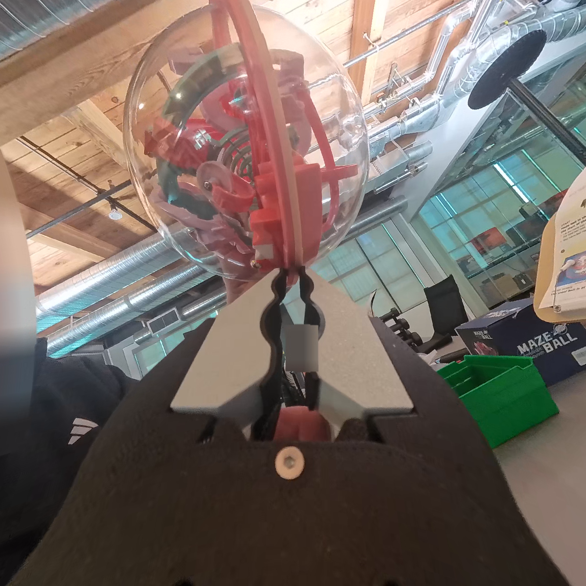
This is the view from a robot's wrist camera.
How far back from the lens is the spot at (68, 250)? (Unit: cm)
Estimated at 275.6 centimeters.
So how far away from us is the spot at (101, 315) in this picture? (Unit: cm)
About 371.8 centimeters.
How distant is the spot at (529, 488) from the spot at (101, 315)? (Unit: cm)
Around 467.3 centimeters, point to point.
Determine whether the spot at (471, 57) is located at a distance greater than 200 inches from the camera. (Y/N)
N
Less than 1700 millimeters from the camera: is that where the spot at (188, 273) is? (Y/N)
N
